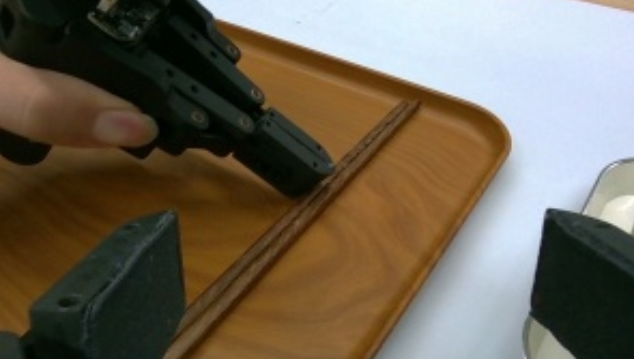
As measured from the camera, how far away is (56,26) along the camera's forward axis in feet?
0.475

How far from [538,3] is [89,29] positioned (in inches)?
14.40

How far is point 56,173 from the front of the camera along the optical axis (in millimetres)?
241

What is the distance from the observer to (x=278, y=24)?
1.225 ft

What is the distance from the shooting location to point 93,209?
0.722 feet

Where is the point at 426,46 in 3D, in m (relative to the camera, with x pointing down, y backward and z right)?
(-0.096, -0.342, 0.079)

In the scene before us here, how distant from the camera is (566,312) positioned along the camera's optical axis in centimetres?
8.6

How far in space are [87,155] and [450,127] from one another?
0.199 meters

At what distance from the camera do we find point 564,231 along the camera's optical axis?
8.6 cm

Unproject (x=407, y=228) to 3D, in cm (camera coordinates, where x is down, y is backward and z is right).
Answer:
(2.2, -20.7, 4.0)

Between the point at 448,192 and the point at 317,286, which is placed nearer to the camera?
the point at 317,286

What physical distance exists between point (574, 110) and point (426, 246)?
0.149m

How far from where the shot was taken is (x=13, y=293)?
185 millimetres

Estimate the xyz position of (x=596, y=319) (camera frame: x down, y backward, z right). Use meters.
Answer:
(0.024, -0.078, 0.048)

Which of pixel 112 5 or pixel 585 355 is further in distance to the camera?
pixel 112 5

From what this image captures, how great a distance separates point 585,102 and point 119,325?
0.296 meters

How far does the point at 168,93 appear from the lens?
0.167m

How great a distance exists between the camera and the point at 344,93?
0.291 m

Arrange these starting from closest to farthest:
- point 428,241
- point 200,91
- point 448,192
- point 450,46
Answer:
point 200,91
point 428,241
point 448,192
point 450,46

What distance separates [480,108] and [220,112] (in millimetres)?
148

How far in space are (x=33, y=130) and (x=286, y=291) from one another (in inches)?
4.15

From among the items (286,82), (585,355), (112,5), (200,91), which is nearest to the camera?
(585,355)

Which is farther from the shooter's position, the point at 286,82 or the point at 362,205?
the point at 286,82
